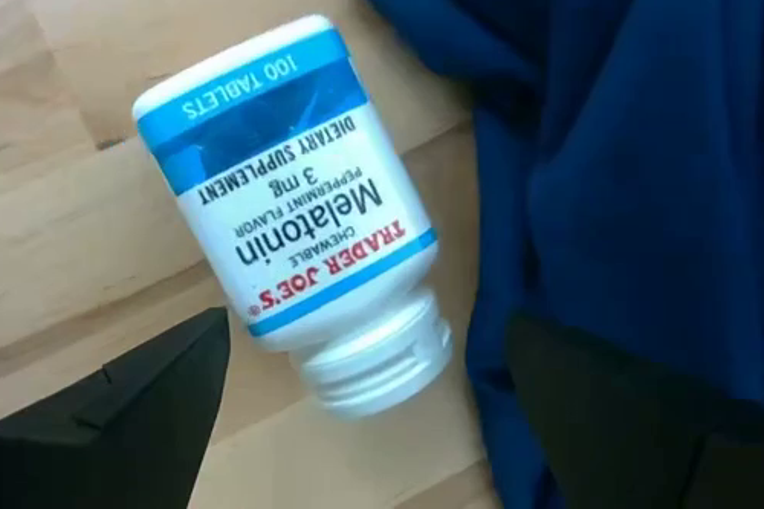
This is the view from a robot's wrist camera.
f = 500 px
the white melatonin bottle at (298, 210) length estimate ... 0.083m
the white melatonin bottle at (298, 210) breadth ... 0.047m
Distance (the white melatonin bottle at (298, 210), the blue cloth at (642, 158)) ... 0.066m
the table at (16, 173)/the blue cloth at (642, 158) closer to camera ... the blue cloth
